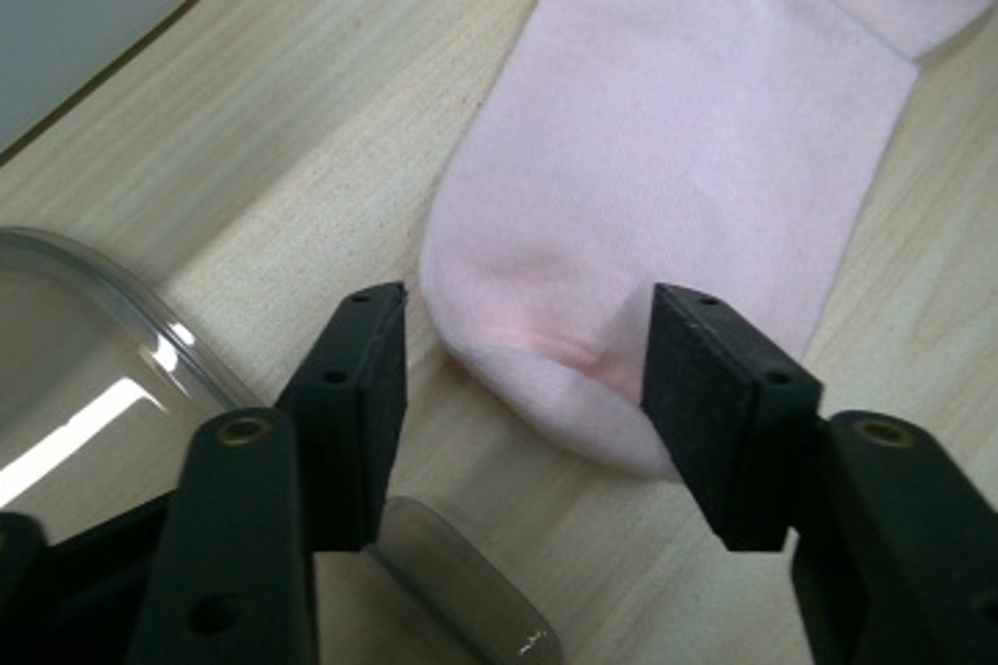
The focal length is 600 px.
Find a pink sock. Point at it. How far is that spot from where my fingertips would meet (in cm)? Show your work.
Where the fingertips would meet: at (541, 343), depth ≈ 11.2 cm
Pink sock: at (669, 153), depth ≈ 13.0 cm
Ahead = object depth − fingertip depth = 13.0 − 11.2 = 1.8 cm
Right of the fingertips ≈ 3.0 cm
Down from the fingertips ≈ -4.1 cm
Total distance = √(ahead² + right² + down²) = √(1.8² + 3.0² + (-4.1)²) = 5.4 cm
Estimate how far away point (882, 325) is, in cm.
12.5
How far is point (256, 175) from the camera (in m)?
0.124
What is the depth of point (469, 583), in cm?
11.0
